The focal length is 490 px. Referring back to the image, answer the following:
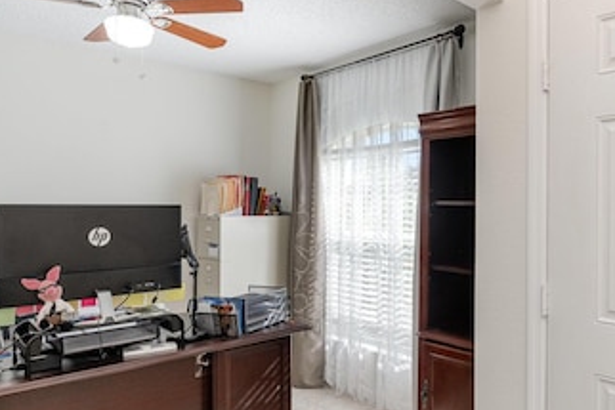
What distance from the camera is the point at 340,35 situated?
331 centimetres

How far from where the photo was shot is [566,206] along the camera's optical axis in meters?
1.41

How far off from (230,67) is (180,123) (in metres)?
0.62

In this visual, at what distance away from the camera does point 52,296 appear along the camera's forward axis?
84.5 inches

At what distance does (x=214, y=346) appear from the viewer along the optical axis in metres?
2.40

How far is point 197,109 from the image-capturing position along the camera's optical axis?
14.6 feet

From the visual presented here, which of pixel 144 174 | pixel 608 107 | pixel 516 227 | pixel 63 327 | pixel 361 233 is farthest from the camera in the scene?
pixel 144 174

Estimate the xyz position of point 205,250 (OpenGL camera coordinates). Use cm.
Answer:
(-74, -36, -422)

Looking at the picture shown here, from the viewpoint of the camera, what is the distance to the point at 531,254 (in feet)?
4.91

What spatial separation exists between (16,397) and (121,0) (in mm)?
1667

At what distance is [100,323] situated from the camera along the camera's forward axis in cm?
232

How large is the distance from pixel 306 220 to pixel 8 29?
2327 mm

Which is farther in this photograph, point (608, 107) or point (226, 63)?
point (226, 63)

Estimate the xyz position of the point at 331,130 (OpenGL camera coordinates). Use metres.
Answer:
(0.23, 0.59, -3.90)

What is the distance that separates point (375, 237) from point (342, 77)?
129 centimetres

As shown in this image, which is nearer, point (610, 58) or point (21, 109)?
point (610, 58)

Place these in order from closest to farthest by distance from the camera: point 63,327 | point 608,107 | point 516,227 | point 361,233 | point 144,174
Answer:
point 608,107 → point 516,227 → point 63,327 → point 361,233 → point 144,174

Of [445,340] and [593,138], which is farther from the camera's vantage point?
[445,340]

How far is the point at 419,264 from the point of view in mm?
2667

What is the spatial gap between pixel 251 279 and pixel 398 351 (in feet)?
4.56

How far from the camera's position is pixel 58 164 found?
3.96 metres

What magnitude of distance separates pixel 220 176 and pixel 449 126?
2.51m

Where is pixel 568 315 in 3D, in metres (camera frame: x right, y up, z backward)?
(0.83, -0.35, -1.41)
